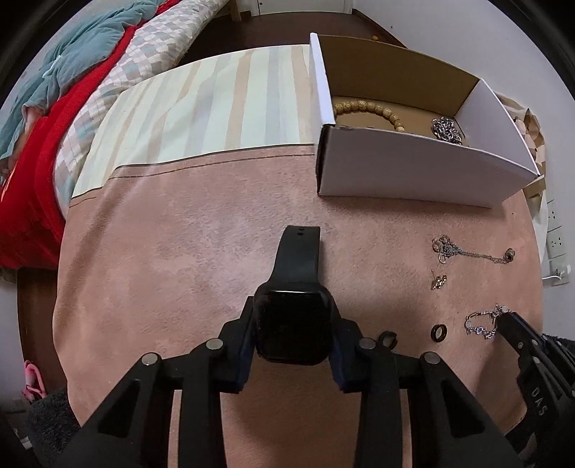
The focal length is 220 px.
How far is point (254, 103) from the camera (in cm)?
18.2
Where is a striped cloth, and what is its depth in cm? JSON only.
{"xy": [215, 115], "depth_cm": 18.0}
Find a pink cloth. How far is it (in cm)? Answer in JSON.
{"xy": [179, 252], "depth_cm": 14.7}
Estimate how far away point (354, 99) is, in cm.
17.7
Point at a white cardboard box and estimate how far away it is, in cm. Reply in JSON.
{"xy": [413, 172], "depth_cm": 11.4}
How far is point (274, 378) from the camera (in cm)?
12.3
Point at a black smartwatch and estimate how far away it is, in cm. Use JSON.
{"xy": [293, 324], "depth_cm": 8.9}
